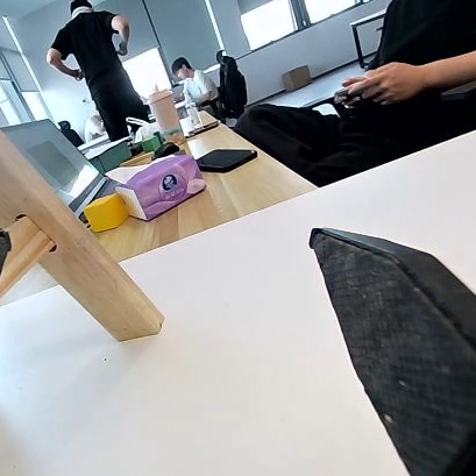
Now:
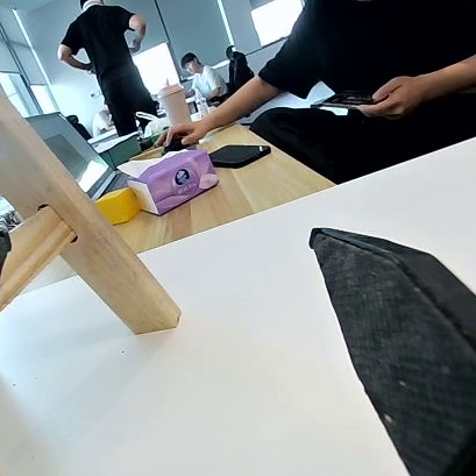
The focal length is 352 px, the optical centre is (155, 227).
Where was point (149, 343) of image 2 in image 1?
[132, 350]
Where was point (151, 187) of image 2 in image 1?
[139, 193]
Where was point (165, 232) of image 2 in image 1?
[153, 237]
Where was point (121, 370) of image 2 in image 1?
[104, 378]
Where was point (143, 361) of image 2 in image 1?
[126, 368]
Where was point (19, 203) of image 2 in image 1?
out of view
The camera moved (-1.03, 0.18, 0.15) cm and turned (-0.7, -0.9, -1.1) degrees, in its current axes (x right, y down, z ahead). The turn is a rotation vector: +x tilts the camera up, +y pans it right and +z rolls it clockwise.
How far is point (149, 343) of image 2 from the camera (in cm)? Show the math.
Match in image 1: (132, 350)
Lens distortion: small
With the camera's turn undone = (132, 350) rotated by (0.7, 0.9, 1.1) degrees = (135, 345)
Shift in x = 135 − 149 = -14 px
Pixels from centre = 135 − 155 = -20 px
Depth = (focal length × move right − pixels from centre × move ahead) ÷ shift = (352 × (-1.03) − (-20) × 0.15) ÷ (-14) = (-362.56 − (-3)) ÷ (-14) = -359.56 ÷ (-14) = 25.7 cm
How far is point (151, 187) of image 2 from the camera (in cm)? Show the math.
Match in image 1: (139, 193)
Lens distortion: small
With the camera's turn undone = (139, 193) rotated by (0.7, 0.9, 1.1) degrees = (145, 188)
Shift in x = 145 − 151 = -6 px, too small to triangulate
Estimated depth ≈ 53.9 cm
